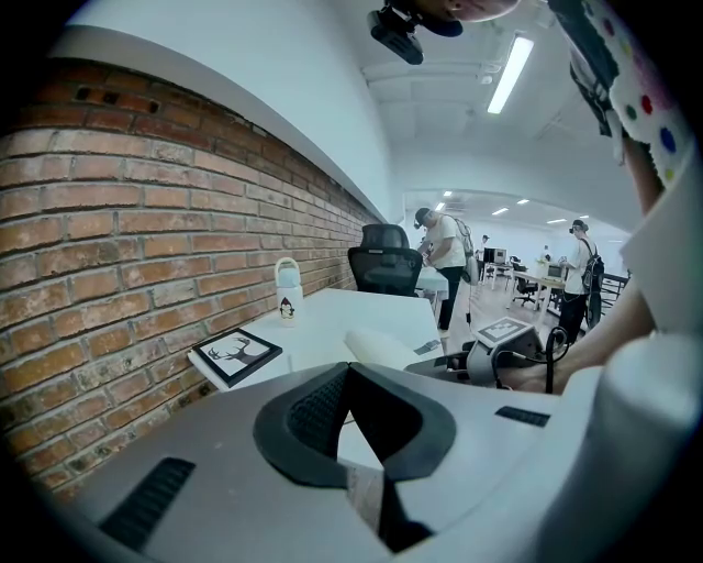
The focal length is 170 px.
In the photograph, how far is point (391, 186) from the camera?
254.1 cm

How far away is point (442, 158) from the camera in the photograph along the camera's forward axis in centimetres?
219.6

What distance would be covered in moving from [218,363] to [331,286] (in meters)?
0.850

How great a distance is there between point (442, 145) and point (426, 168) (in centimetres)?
51.9

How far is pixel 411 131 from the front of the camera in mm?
2106

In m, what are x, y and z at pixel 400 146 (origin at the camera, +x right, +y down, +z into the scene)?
(0.964, -2.377, 2.388)

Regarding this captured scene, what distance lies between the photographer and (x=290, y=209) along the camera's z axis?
67.4 centimetres

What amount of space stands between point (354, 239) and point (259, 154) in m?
1.075

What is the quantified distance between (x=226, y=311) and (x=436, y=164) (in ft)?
10.967

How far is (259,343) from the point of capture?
39.1cm

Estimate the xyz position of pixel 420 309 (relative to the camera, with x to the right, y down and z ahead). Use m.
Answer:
(0.320, 0.123, 0.675)

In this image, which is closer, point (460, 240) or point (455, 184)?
point (460, 240)

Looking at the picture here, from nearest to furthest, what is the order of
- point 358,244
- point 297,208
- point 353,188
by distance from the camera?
point 297,208 → point 353,188 → point 358,244

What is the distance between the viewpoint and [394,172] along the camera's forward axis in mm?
2555

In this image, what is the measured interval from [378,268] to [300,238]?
532 millimetres

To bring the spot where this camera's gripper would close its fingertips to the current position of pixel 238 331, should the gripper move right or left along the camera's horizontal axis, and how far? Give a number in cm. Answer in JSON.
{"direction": "left", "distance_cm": 32.9}

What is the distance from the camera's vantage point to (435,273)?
165.2cm

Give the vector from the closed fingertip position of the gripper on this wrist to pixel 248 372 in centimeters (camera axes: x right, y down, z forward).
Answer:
(-20.9, 13.6, 18.0)

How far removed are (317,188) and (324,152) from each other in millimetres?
249

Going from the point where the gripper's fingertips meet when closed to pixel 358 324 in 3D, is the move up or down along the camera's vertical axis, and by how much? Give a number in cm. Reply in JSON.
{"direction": "down", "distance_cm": 9.3}

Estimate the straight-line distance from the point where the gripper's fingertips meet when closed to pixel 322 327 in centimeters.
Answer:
42.9

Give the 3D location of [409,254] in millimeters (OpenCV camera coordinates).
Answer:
(363, -152, 911)

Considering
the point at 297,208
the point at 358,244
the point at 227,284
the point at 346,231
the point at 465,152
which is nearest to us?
the point at 227,284

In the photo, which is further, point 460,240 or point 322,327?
point 460,240

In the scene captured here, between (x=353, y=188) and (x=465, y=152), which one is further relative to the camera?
(x=465, y=152)

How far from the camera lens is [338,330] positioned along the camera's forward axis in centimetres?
50.3

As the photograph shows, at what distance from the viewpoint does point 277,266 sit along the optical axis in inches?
19.13
